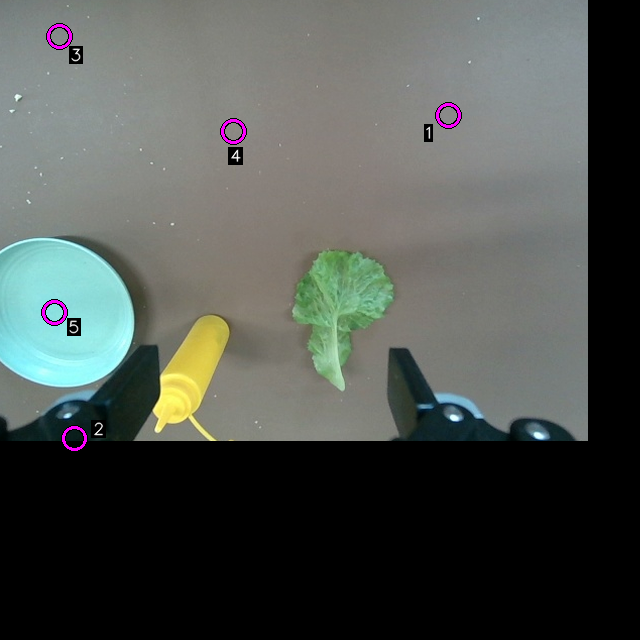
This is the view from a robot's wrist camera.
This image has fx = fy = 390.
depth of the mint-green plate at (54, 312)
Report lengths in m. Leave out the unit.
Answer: 0.51
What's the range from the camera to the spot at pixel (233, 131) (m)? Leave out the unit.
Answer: 0.45
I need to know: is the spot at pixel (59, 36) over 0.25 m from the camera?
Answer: Yes
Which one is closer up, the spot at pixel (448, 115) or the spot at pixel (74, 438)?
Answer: spot at pixel (74, 438)
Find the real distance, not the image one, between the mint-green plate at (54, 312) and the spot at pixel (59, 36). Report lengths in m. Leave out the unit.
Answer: 0.34
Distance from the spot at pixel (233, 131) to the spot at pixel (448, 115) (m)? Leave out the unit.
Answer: 0.25
